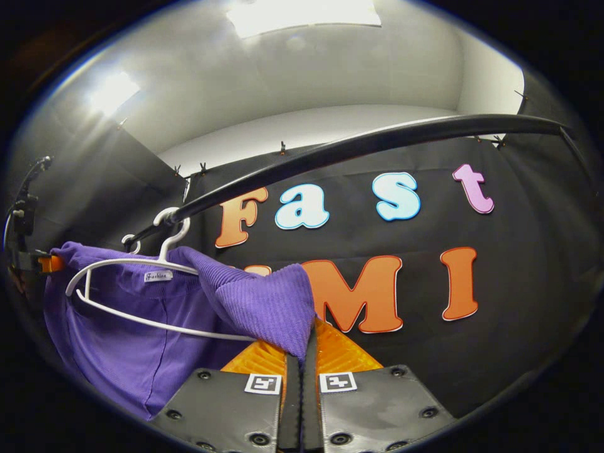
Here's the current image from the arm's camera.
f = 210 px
How far is the rail at (372, 141) from where the picture was taken? Measure in centimetres. Format: JSON
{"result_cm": 12.2}
Please determine how far apart the rail at (372, 141) and the spot at pixel (438, 151) are. Measure in centimetres. Format: JSON
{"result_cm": 105.4}
Does the spot at pixel (404, 360) appear deeper in the image than the spot at pixel (236, 87)? Format: JSON
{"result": false}
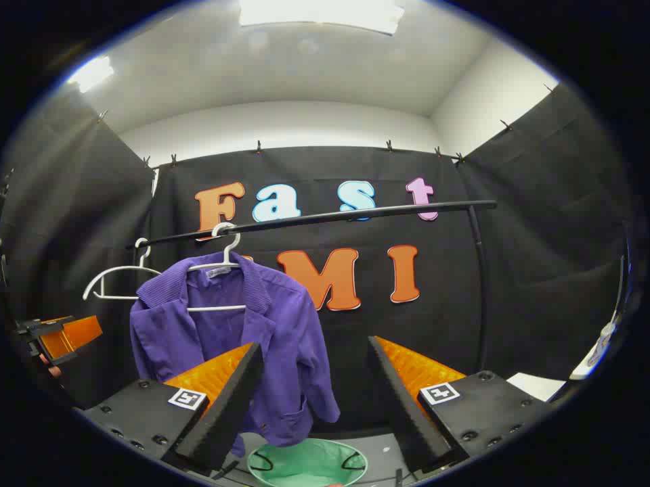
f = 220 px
How far is the spot at pixel (284, 151) from where the picture was taken? Measure in centimetres. Format: JSON
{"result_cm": 119.3}
Please determine how far apart the spot at pixel (441, 237) and the spot at pixel (284, 151) are. Measure in centimetres. Format: JSON
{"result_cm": 108.5}
Does the spot at pixel (441, 237) appear deeper in the image than the spot at pixel (124, 214)? Format: JSON
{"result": true}
